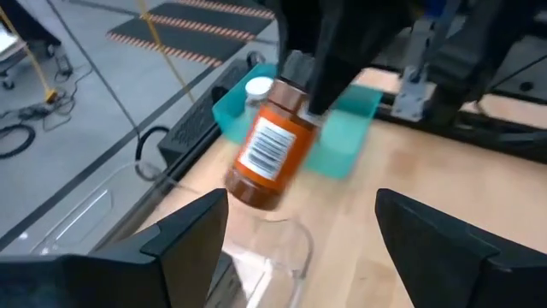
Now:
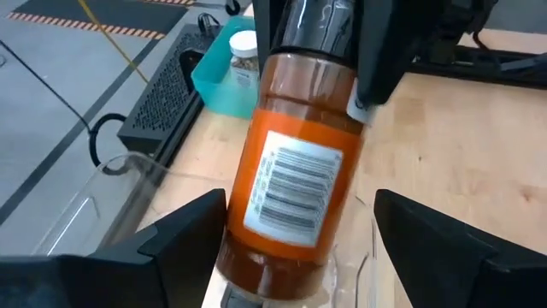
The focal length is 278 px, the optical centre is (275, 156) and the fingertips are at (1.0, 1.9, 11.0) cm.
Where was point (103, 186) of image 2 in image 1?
[123, 183]
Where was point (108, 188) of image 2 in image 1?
[127, 185]
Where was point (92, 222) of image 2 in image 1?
[106, 211]
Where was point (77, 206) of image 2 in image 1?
[97, 195]
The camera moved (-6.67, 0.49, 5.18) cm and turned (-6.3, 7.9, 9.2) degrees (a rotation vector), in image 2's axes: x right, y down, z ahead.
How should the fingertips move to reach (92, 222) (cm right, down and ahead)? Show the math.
Same point in image 1: (106, 211)
Lens distortion: small
With the camera's turn undone = (106, 211) rotated by (6.3, -7.9, -9.2) degrees = (63, 215)
Disparity in x = 63 − 92 = -29 px
Pixels from centre = 63 − 275 = -212 px
Depth = (focal length × move right − pixels from centre × move ahead) / disparity = (278 × (-6.67) − (-212) × 5.18) / (-29) = (-1854.26 − (-1098.16)) / (-29) = -756.1 / (-29) = 26.1 cm
Right of the camera ≈ -17.4 cm
Down from the camera ≈ 6.2 cm
From the fingertips = (right, down, depth) − fingertips = (-17.4, 6.2, 26.1) − (1.0, 1.9, 11.0) = (-18.4, 4.3, 15.1) cm
Is that point where the fingertips would close? no
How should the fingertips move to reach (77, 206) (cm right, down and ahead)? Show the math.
Same point in image 1: (97, 195)
Lens distortion: small
With the camera's turn undone = (97, 195) rotated by (6.3, -7.9, -9.2) degrees = (48, 200)
Disparity in x = 48 − 77 = -29 px
Pixels from centre = 48 − 275 = -227 px
Depth = (focal length × move right − pixels from centre × move ahead) / disparity = (278 × (-6.67) − (-227) × 5.18) / (-29) = (-1854.26 − (-1175.86)) / (-29) = -678.4 / (-29) = 23.4 cm
Right of the camera ≈ -16.9 cm
Down from the camera ≈ 4.3 cm
From the fingertips = (right, down, depth) − fingertips = (-16.9, 4.3, 23.4) − (1.0, 1.9, 11.0) = (-17.9, 2.4, 12.4) cm
Is that point where the fingertips would close? no
